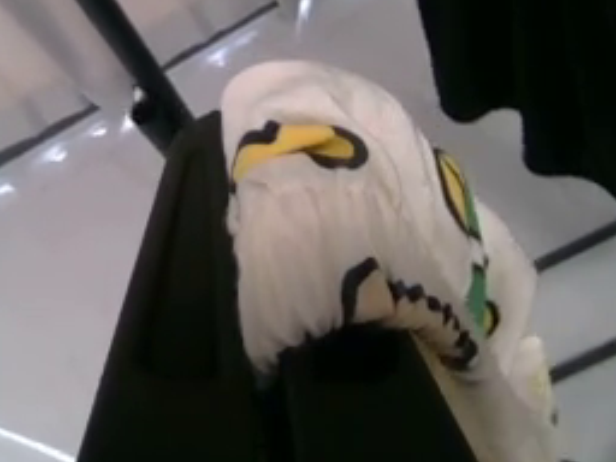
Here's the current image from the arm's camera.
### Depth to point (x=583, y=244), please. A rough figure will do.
Approx. 4 ft.

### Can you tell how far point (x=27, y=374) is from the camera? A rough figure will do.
Approx. 5 ft.

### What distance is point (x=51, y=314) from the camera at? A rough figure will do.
Approx. 5 ft.

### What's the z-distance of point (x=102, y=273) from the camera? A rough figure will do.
Approx. 5 ft.

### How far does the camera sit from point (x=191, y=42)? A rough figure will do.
Approx. 5 ft.

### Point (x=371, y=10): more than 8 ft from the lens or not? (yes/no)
No.

